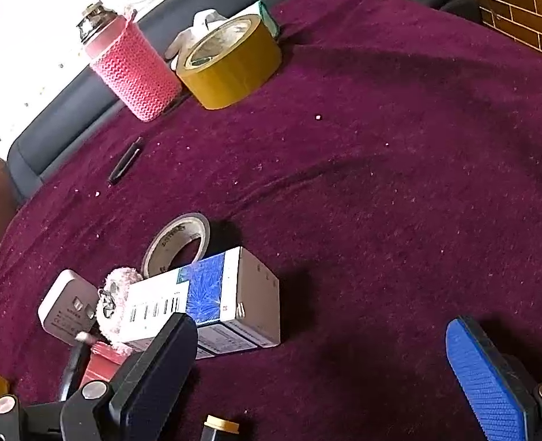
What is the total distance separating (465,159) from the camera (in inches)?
6.21

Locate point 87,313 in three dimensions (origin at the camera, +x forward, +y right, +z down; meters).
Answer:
(0.242, -0.144, 0.071)

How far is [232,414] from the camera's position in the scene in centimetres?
14.5

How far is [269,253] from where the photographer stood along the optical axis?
193 millimetres

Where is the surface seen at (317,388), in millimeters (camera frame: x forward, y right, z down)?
(132, 17, 69)

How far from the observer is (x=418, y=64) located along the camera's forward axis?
8.58 inches

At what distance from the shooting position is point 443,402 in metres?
0.103

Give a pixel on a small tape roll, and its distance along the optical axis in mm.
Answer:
(179,242), 234 mm

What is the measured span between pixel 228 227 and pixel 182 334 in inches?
4.93

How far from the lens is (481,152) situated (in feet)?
0.503

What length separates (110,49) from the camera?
376mm

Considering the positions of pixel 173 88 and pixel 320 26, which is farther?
pixel 173 88

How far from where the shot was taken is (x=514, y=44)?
180 millimetres

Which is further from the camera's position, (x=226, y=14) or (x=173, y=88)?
(x=226, y=14)

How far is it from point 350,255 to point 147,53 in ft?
1.290

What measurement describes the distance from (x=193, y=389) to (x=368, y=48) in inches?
10.84

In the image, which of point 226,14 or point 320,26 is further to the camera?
point 226,14

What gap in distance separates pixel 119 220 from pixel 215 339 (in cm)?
22.0
